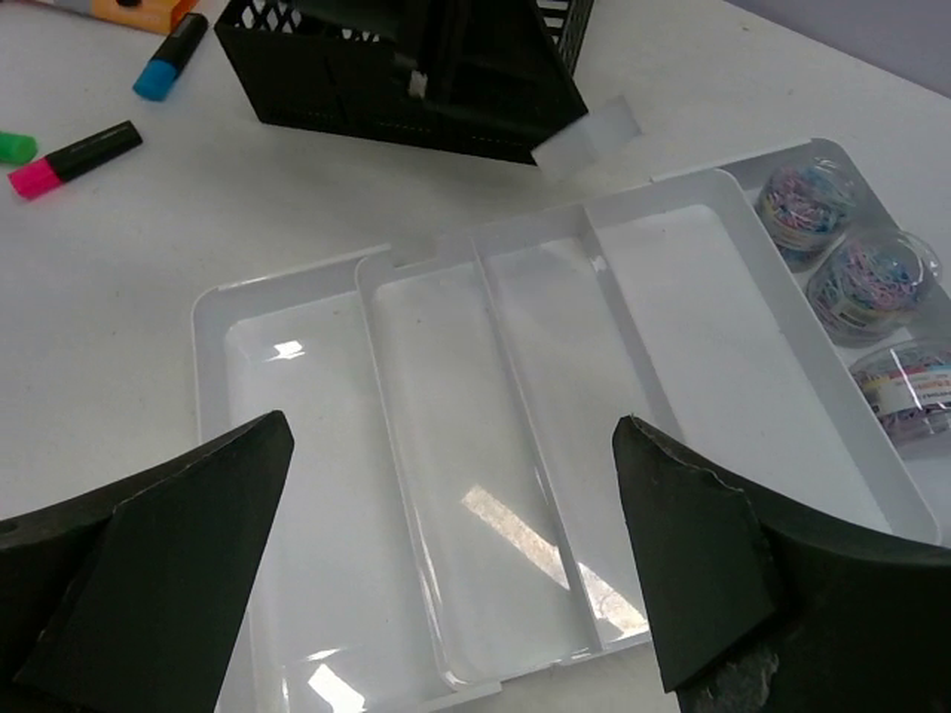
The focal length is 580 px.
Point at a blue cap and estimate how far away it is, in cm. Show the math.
Location: (153, 85)
Opposite edges: (147, 98), (165, 60)
Size in the image = sqrt((165 - 147)^2 + (98 - 60)^2) = 42 px
Real size ≈ 3.8 cm
Distance from the camera = focal length * real size / size in the image = 580 * 3.8 / 42 = 52.5 cm
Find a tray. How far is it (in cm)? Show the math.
Location: (448, 557)
Opposite edges: (479, 227), (589, 657)
Size in the image = sqrt((589 - 479)^2 + (657 - 227)^2) = 444 px
Real size ≈ 26.8 cm
Distance from the camera = focal length * real size / size in the image = 580 * 26.8 / 444 = 35.0 cm
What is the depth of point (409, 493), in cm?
35.0
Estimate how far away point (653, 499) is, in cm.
12.1
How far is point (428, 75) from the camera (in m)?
0.25
